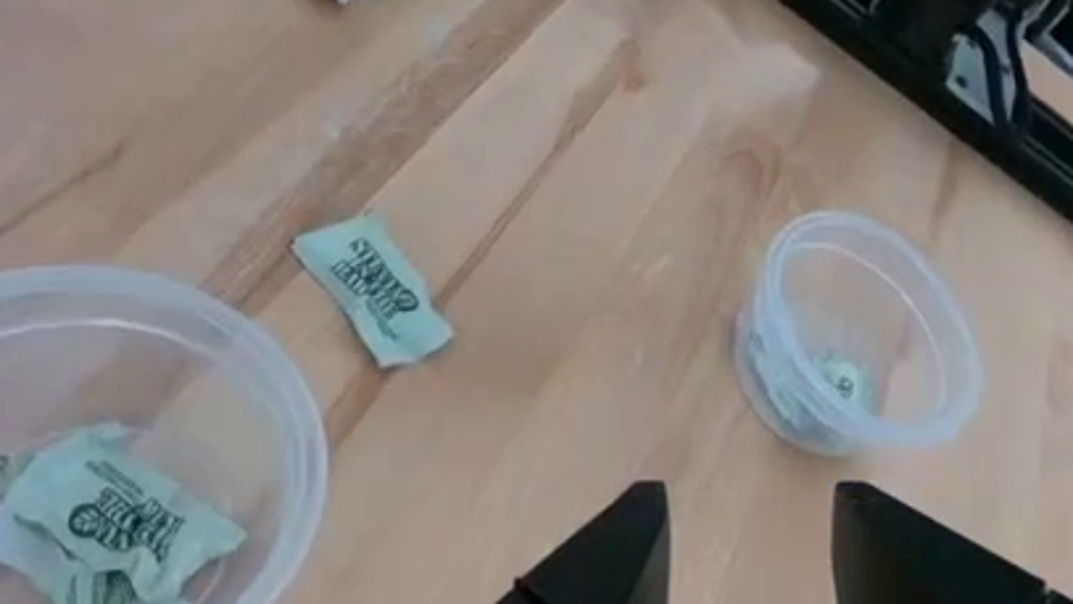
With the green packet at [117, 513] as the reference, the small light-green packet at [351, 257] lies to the right in the picture.
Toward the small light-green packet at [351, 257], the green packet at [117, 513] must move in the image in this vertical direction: up.
